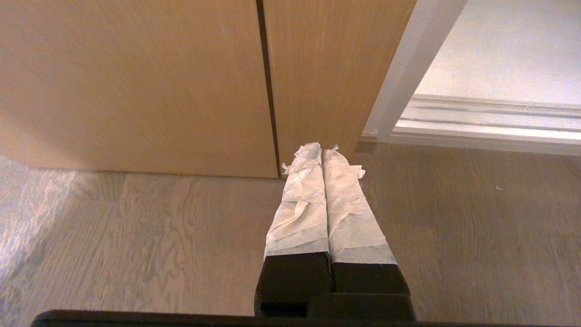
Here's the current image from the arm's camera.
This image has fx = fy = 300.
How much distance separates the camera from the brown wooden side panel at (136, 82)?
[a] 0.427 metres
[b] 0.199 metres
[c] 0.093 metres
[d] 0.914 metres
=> [a]
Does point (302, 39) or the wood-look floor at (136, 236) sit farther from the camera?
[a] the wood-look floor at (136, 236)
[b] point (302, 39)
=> [a]
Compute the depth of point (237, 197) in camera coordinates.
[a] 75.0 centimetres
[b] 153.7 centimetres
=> [a]
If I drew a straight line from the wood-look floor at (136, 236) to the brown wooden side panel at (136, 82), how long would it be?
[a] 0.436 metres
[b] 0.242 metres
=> [a]
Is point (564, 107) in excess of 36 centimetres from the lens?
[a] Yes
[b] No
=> [a]
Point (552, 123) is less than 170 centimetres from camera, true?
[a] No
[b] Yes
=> [b]
